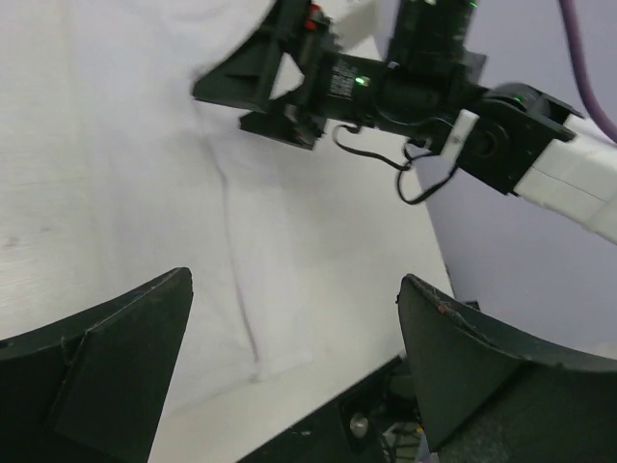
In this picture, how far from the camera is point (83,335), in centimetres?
It's roughly 8.2 centimetres from the lens.
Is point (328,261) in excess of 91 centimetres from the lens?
no
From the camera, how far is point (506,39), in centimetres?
61.4 centimetres or so.
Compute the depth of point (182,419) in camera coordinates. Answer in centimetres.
Maybe 36.6 centimetres.
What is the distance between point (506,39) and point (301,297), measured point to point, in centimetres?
Around 53.7 centimetres, point to point.
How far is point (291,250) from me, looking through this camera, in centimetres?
49.5 centimetres, roughly.
